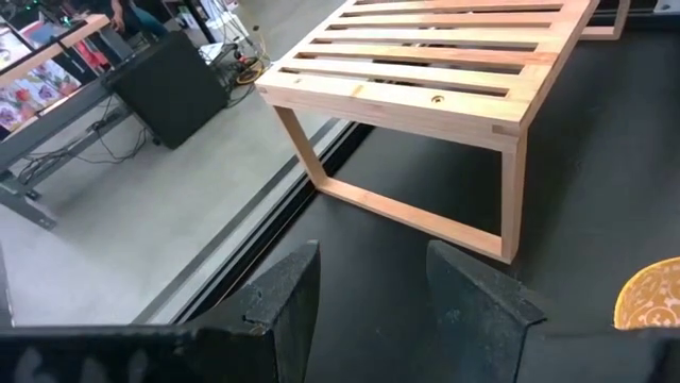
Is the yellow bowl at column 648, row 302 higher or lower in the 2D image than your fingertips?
In the 2D image, the yellow bowl at column 648, row 302 appears lower than the fingertips.
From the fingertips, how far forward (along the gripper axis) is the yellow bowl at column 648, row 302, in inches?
That'd be 3.9 inches.
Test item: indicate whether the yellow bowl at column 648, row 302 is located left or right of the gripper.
Right!
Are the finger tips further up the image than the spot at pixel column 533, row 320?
Yes.
